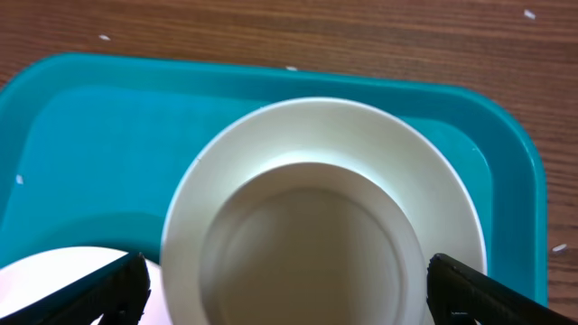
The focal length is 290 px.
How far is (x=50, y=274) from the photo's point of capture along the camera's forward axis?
148 millimetres

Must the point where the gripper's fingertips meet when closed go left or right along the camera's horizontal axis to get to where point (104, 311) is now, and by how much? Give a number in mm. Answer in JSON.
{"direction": "left", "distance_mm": 46}

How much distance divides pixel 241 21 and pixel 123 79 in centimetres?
8.2

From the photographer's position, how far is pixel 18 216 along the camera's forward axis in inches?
6.83

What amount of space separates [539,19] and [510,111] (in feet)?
0.197

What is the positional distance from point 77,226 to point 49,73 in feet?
0.310

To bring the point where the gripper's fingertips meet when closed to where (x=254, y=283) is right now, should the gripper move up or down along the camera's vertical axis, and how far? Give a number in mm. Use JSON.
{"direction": "down", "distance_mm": 27}

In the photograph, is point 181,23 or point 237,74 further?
point 181,23

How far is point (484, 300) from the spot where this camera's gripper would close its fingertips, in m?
0.054

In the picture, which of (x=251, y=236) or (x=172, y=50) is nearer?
(x=251, y=236)

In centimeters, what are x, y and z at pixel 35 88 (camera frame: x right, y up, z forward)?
(-15.4, 4.5, 17.8)

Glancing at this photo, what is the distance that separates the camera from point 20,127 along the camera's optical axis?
0.585 ft

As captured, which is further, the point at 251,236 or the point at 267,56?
the point at 267,56

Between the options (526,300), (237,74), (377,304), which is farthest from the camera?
(237,74)

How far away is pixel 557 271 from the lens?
0.474ft

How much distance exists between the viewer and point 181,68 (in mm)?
166

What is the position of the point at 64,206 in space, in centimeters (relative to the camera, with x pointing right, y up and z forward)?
(-13.2, -2.7, 17.2)

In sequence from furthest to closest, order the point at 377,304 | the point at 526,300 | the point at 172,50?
the point at 172,50, the point at 377,304, the point at 526,300

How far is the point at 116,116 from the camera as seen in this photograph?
181 mm

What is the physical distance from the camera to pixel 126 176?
0.566 feet

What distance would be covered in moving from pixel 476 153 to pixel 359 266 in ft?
0.283

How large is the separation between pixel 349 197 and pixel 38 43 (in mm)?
231

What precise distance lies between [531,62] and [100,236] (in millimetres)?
266

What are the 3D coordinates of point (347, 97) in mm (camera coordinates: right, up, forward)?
(34, 36, 164)

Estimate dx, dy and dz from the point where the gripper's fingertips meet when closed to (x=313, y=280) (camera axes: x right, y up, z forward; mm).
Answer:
(14, -25, 52)

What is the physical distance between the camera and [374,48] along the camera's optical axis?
17.6 cm

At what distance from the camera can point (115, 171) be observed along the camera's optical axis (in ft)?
0.571
